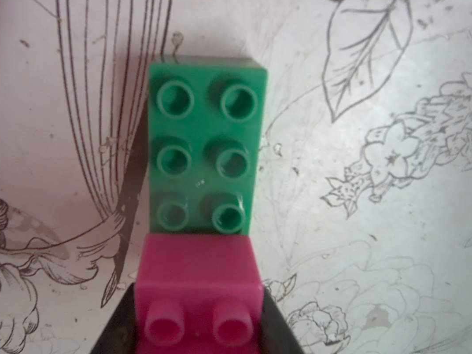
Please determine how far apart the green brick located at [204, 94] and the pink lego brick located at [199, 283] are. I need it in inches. Roughly 1.8in.
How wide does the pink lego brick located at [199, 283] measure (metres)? 0.031m
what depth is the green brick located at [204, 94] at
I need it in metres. Somewhere near 0.078m.
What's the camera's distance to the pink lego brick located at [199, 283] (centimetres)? 7.3cm or so.
